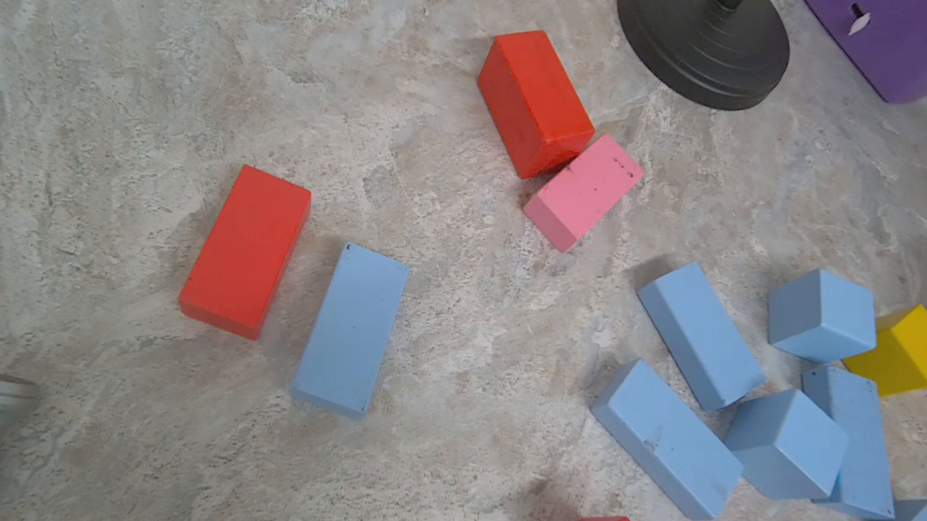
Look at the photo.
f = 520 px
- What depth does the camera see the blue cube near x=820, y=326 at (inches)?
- ~9.1in
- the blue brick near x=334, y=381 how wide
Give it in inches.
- ~1.1in
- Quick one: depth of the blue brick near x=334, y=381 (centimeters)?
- ~18.5cm
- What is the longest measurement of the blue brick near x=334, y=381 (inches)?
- ~2.3in
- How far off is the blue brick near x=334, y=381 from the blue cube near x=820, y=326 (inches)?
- ~8.4in
